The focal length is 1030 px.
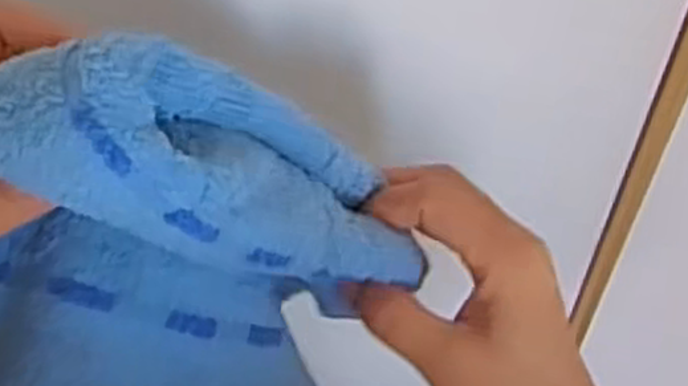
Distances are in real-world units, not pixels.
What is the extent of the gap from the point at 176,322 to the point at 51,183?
0.242 feet

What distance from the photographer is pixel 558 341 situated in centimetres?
37.4

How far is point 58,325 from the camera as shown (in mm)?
306

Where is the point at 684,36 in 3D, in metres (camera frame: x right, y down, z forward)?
(0.173, -0.079, 0.525)

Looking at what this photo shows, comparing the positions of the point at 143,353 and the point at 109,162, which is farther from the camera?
the point at 143,353

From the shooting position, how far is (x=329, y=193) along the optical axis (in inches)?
13.65

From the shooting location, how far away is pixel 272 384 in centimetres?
36.6

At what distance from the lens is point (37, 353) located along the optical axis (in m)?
0.308

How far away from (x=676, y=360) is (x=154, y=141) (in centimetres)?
131.3

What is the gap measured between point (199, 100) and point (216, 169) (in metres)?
0.023

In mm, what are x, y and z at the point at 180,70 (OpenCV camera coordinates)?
(-43, -32, 276)

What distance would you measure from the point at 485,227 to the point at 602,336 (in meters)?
1.211

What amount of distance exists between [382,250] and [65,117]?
0.464ft

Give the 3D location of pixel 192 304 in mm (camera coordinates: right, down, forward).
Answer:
(-47, 35, 321)

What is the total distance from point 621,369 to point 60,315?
4.408 ft

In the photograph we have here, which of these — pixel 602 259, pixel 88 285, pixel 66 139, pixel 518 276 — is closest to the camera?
pixel 66 139

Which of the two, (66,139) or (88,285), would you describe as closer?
(66,139)

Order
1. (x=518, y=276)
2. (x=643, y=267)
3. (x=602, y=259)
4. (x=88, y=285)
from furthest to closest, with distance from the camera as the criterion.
(x=643, y=267) > (x=602, y=259) > (x=518, y=276) > (x=88, y=285)

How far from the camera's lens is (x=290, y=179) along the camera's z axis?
0.321 metres

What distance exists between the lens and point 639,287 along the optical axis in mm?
1424

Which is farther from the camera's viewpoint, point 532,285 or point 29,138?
point 532,285

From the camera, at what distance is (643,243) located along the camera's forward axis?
1399 millimetres

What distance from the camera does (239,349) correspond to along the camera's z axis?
0.346 meters
